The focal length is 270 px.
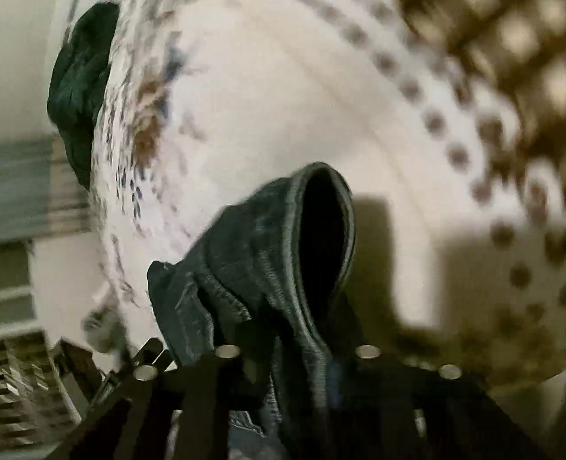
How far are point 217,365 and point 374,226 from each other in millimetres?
86

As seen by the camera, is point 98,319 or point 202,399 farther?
point 98,319

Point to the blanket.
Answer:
[299,84]

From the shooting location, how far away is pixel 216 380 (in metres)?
0.067

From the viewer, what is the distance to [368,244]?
0.391 feet

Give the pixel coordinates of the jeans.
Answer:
(281, 265)

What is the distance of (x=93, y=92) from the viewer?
2.863 ft

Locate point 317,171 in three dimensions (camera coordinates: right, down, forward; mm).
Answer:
(12, -21, 93)

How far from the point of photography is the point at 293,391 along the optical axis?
9.0cm

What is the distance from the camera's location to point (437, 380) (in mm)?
63

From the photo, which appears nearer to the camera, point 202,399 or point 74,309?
point 202,399

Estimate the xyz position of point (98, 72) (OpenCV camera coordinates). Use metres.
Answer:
(-0.868, -0.725, 0.872)

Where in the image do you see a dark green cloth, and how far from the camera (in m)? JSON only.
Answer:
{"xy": [83, 80], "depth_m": 0.867}

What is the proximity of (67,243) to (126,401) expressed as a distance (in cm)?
212.5

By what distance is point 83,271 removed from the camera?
1.523 metres

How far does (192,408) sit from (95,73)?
1.408m

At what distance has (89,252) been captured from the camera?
1608 mm

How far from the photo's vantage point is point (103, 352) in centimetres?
94.8

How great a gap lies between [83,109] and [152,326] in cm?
114.7

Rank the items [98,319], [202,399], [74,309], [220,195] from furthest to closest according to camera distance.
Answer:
1. [74,309]
2. [98,319]
3. [220,195]
4. [202,399]
